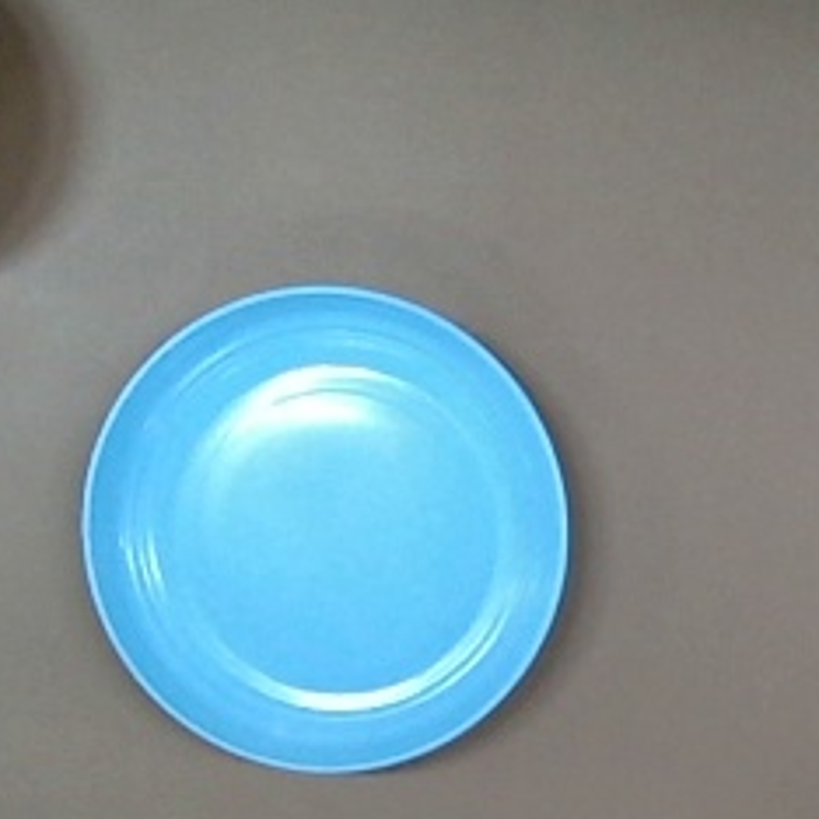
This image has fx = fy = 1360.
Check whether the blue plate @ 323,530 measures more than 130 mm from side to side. Yes
